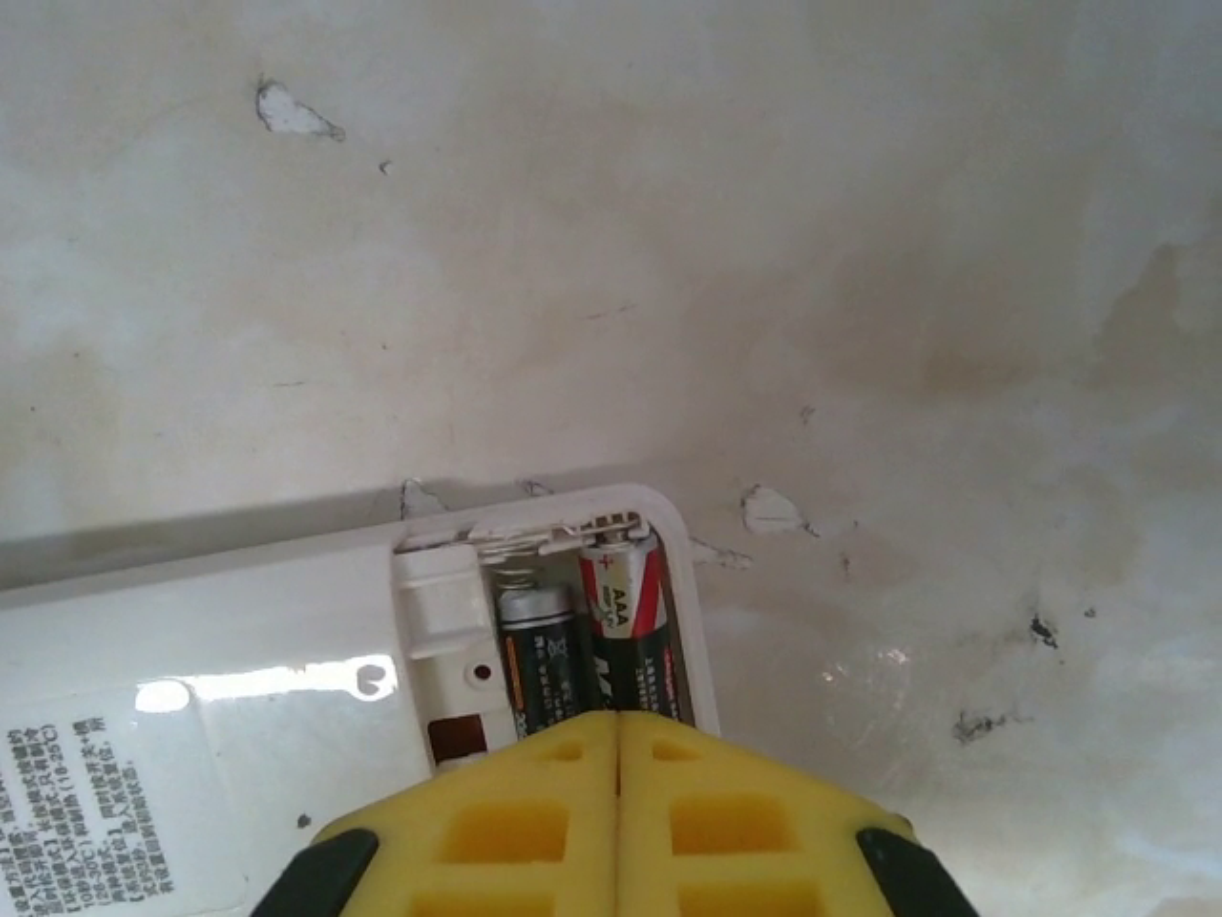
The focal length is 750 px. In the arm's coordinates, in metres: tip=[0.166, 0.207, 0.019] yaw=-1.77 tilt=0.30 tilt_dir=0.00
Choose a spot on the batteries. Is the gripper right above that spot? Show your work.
Batteries: pixel (627, 631)
Going straight down, the gripper lands at: (621, 697)
Offset right in the picture ~ 0.001 m
Offset up in the picture ~ 0.015 m
Picture right, in the arm's axes = (cos(yaw), sin(yaw)) = (cos(-1.77), sin(-1.77)) = (-0.198, -0.980)
Picture up, in the arm's axes = (-sin(yaw), cos(yaw)) = (0.980, -0.198)
Move = offset right * picture right + offset up * picture up = 0.001 * (-0.198, -0.980) + 0.015 * (0.980, -0.198) = (0.015, -0.004) m
Target = tip + move = (0.166, 0.207) + (0.015, -0.004) = (0.181, 0.203) m
Length of the move = sqrt(0.015**2 + (-0.004)**2) = 0.016 m
Lined up (within 0.02 m)? 0.016 < 0.02, so yes
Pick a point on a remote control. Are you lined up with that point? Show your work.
Remote control: pixel (210, 671)
Going straight down, the gripper lands at: (621, 697)
Offset right in the picture ~ -0.049 m
Offset up in the picture ~ 0.011 m
Picture right, in the arm's axes = (cos(yaw), sin(yaw)) = (cos(-1.77), sin(-1.77)) = (-0.198, -0.980)
Picture up, in the arm's axes = (-sin(yaw), cos(yaw)) = (0.980, -0.198)
Move = offset right * picture right + offset up * picture up = -0.049 * (-0.198, -0.980) + 0.011 * (0.980, -0.198) = (0.020, 0.046) m
Target = tip + move = (0.166, 0.207) + (0.020, 0.046) = (0.186, 0.253) m
Length of the move = sqrt(0.020**2 + 0.046**2) = 0.050 m
Lined up (within 0.02 m)? 0.050 >= 0.02, so no
